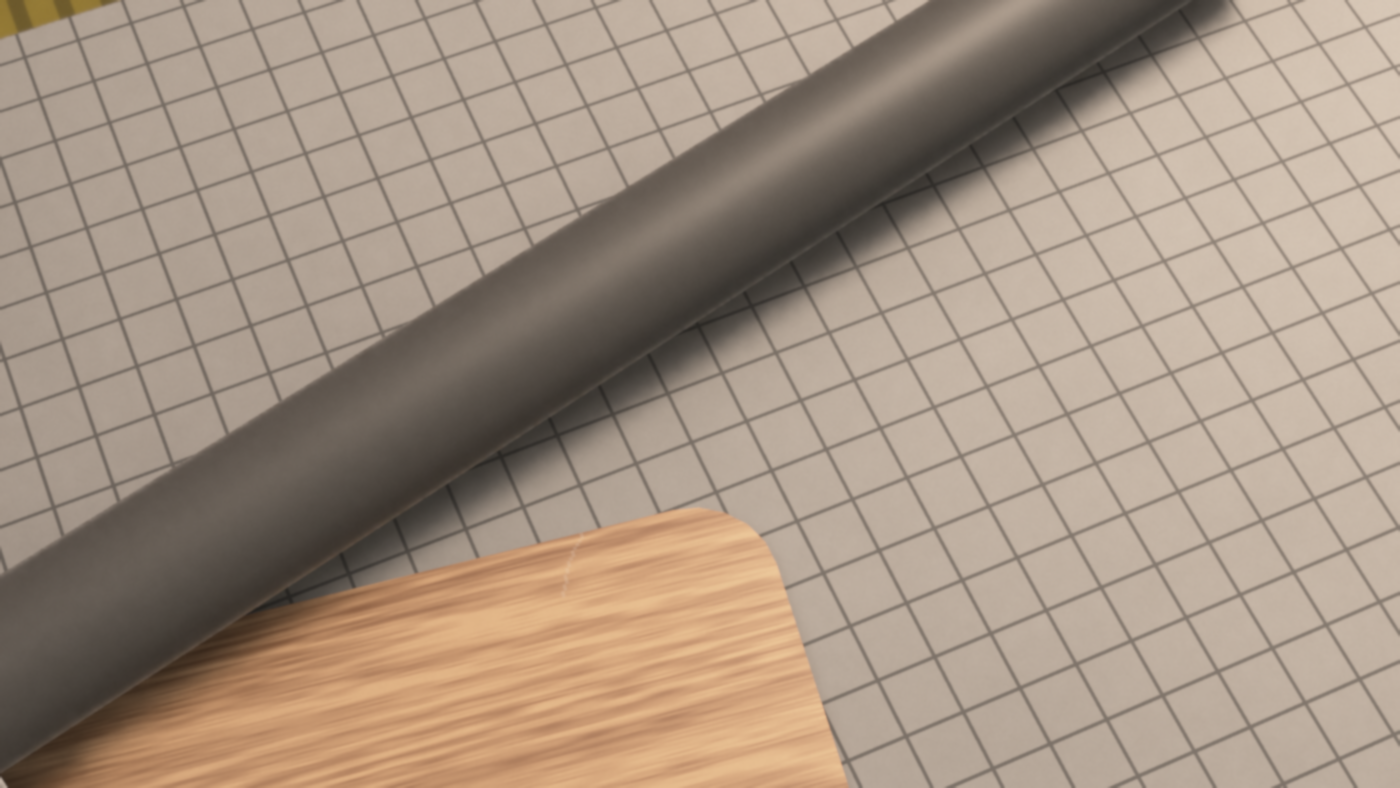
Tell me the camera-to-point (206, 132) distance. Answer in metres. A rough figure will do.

0.39 meters

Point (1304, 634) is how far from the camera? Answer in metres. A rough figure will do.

0.34 meters

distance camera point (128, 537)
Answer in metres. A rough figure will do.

0.32 meters

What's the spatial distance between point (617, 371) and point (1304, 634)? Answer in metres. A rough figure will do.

0.12 meters

